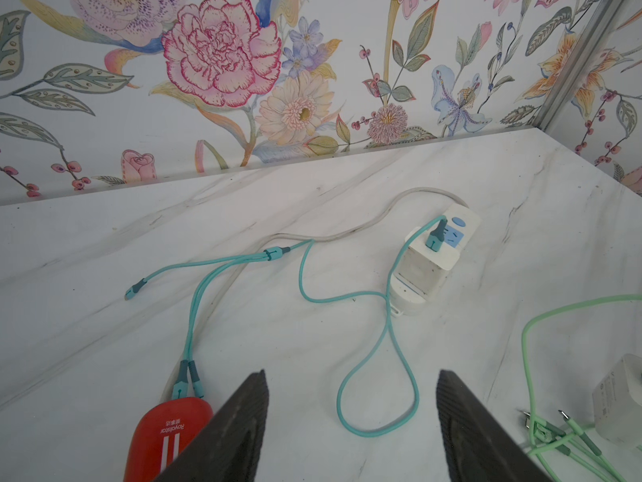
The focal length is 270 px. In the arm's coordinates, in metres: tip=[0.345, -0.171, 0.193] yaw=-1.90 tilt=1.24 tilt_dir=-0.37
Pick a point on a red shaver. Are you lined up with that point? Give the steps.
Red shaver: at (167, 430)
Spot straight below the gripper: (332, 462)
Error right in the image ≈ -0.123 m
Error up in the image ≈ 0.013 m
Image right, in the arm's axes = (cos(yaw), sin(yaw)) = (cos(-1.90), sin(-1.90)) = (-0.323, -0.946)
Image up, in the arm's axes = (-sin(yaw), cos(yaw)) = (0.946, -0.323)
Move = error right · image right + error up · image up = -0.123 · (-0.323, -0.946) + 0.013 · (0.946, -0.323) = (0.052, 0.112) m
New position = tip + move = (0.345, -0.171) + (0.052, 0.112) = (0.397, -0.059) m
Length of the move = √(0.052² + 0.112²) = 0.123 m
Lined up (within 0.02 m)? 0.123 ≥ 0.02, so no
